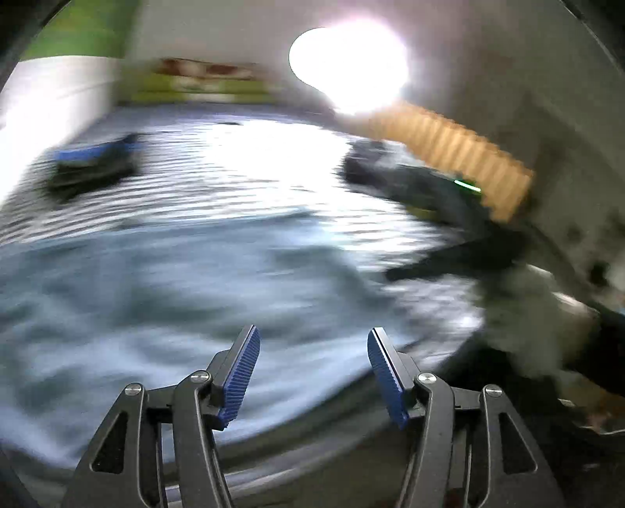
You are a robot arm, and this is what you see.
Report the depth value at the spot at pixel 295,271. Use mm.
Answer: 268 mm
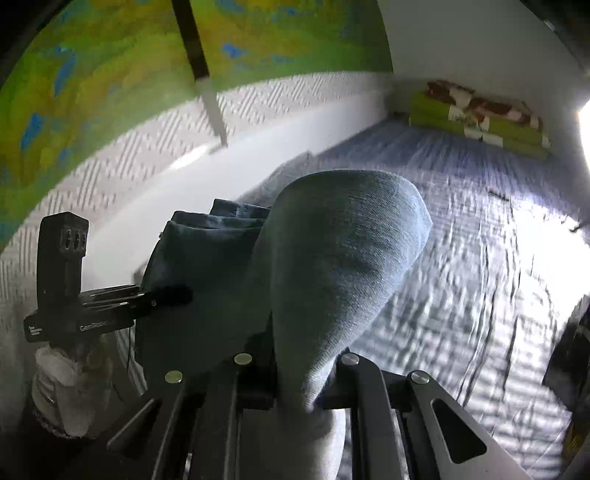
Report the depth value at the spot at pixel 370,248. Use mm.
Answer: 76 mm
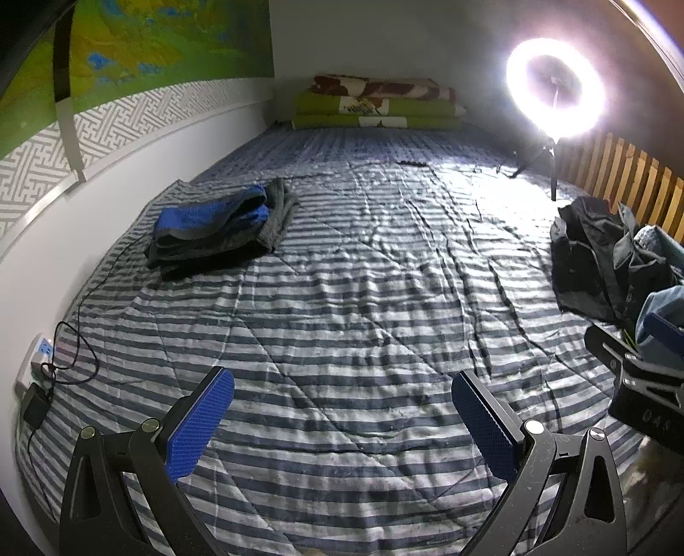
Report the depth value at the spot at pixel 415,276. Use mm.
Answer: 338 mm
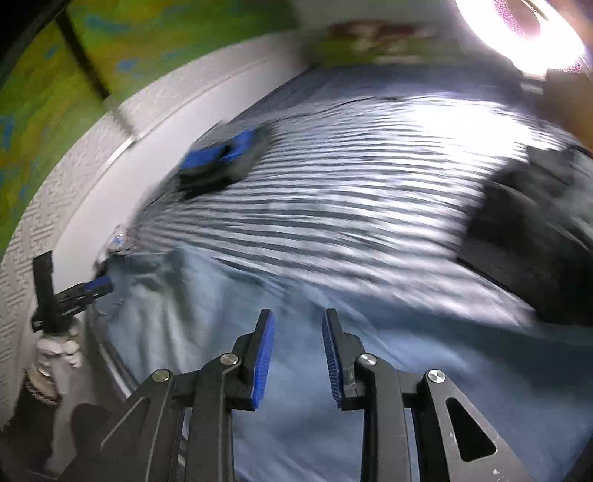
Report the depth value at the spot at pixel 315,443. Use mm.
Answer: 162 mm
